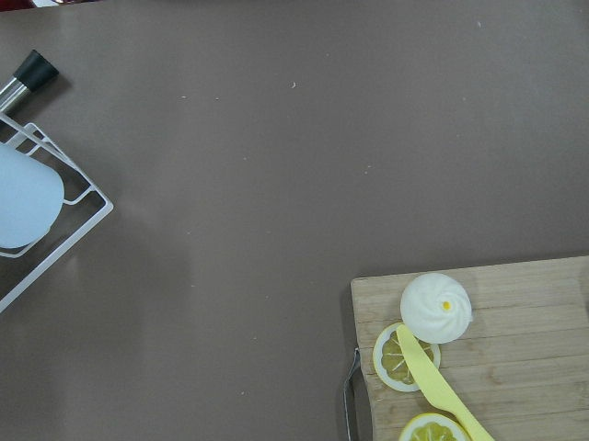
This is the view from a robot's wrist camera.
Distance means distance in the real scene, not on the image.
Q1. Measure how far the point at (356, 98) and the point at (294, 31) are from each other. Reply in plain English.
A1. The vector from the point at (356, 98) to the point at (294, 31) has a length of 4.1 inches.

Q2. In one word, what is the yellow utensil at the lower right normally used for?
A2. Cutting

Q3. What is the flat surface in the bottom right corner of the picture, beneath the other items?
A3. A wooden cutting board

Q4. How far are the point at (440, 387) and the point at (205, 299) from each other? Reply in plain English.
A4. Taking depth into account, the point at (440, 387) and the point at (205, 299) are 8.7 inches apart.

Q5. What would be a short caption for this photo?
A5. Lemon slices and a rack on a table

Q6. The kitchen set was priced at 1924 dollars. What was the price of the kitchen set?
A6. The kitchen set was priced at 1924 dollars.

